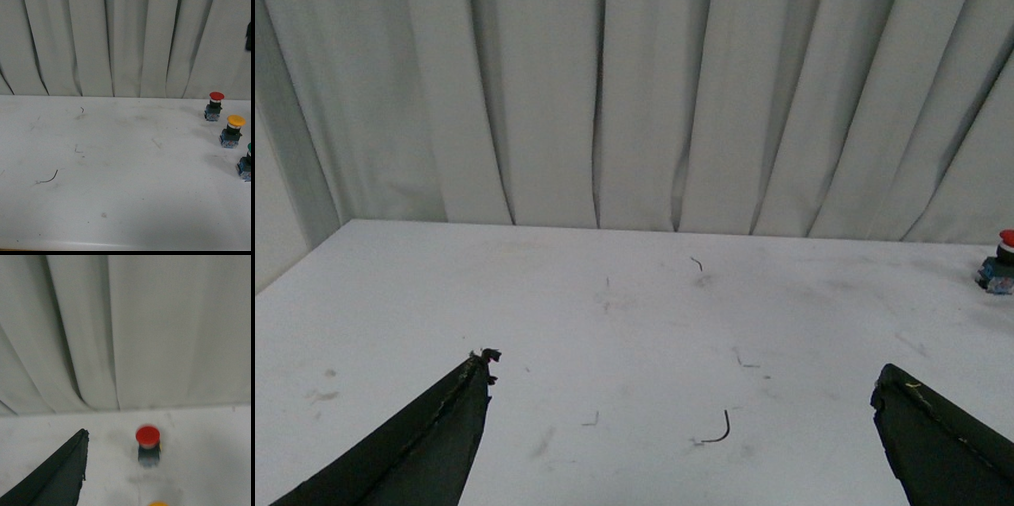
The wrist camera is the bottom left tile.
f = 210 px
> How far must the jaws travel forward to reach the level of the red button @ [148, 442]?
5.8 in
